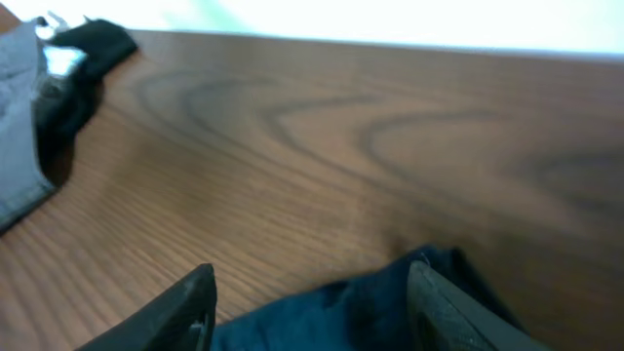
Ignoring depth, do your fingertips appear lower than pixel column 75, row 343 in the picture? no
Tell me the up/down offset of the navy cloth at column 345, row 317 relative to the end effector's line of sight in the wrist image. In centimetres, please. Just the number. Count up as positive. -5.1
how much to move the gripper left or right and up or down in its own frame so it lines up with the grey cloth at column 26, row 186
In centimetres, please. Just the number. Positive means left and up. +27.3, -6.5
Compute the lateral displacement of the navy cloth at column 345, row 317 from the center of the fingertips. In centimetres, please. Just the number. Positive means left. -1.7
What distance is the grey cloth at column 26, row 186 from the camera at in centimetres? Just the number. 30.1
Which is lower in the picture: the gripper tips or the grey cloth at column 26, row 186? the gripper tips
